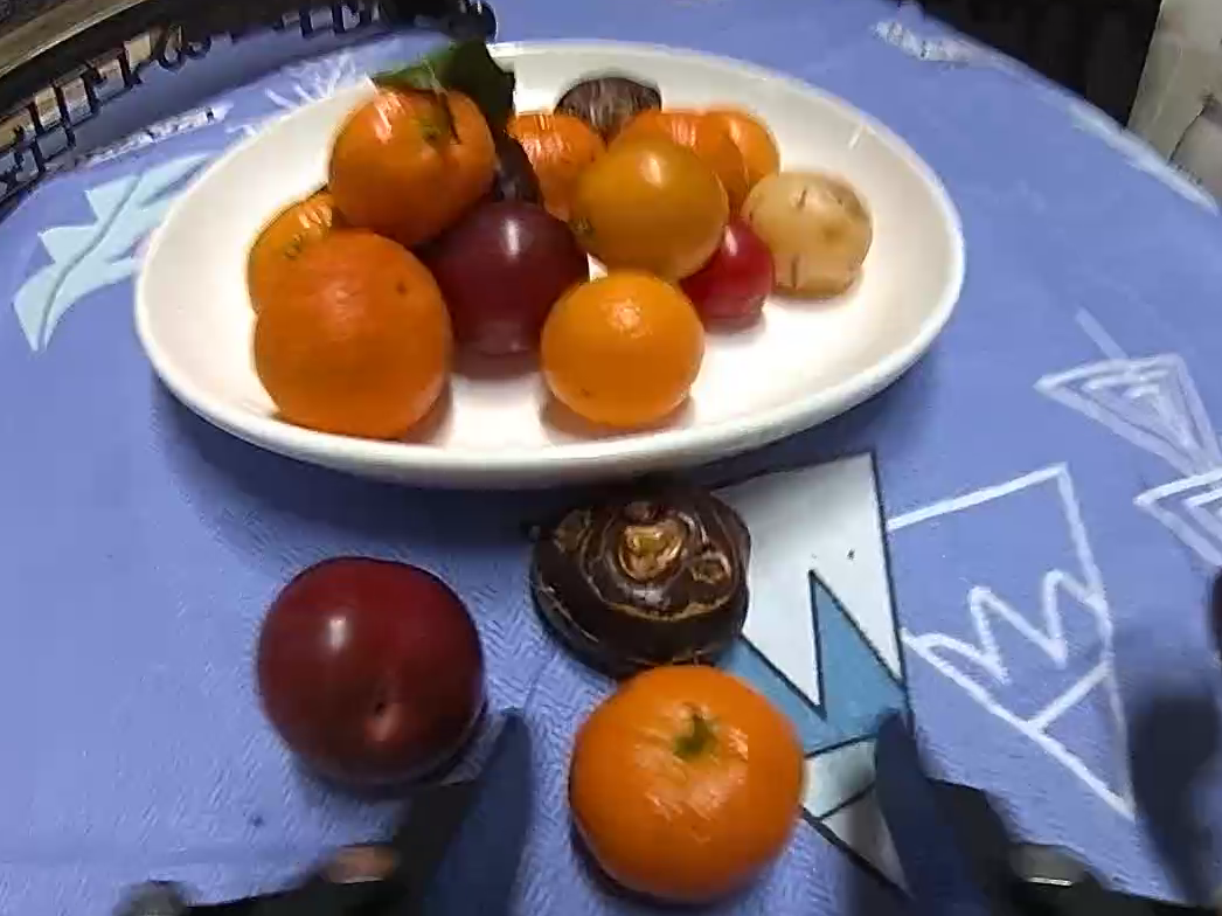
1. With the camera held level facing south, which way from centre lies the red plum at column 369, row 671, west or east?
East
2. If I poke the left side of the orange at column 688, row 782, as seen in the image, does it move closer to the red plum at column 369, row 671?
No
